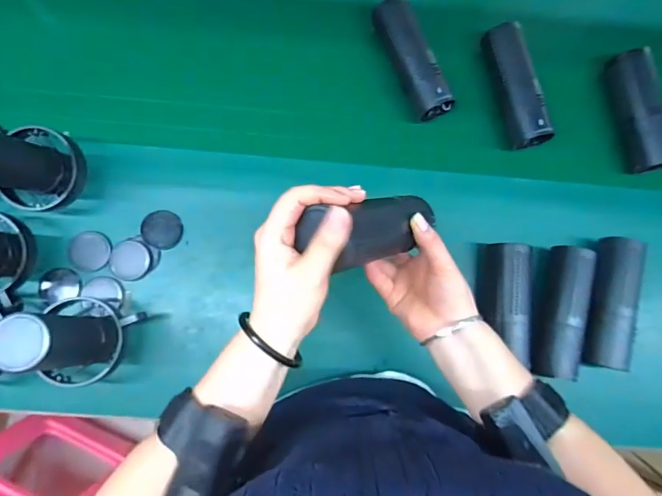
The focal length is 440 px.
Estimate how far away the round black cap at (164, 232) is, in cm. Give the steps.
Edges: (140, 229), (183, 229)
Actual span: about 5.6 cm
Span in pixels = 183 - 140 = 43 px
Depth = focal length * actual span / span in pixels = 440 * 5.6 / 43 = 57.3 cm
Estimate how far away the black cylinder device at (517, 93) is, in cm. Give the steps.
Edges: (496, 26), (532, 146)
Actual span: about 16.8 cm
Span in pixels = sqrt((532 - 496)^2 + (146 - 26)^2) = 125 px
Depth = focal length * actual span / span in pixels = 440 * 16.8 / 125 = 59.1 cm
